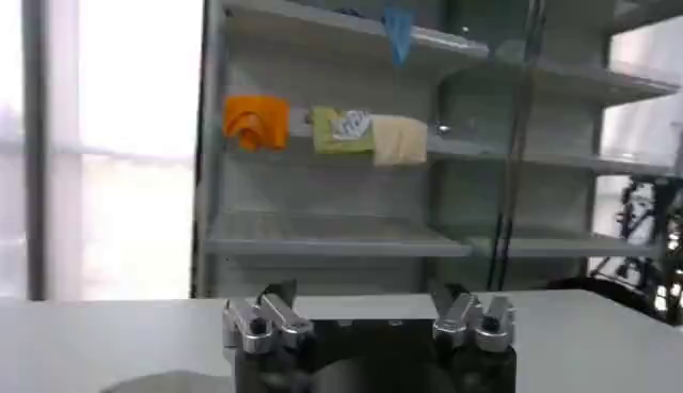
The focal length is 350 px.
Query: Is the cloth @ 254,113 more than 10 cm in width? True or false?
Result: true
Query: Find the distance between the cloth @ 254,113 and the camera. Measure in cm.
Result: 100.5
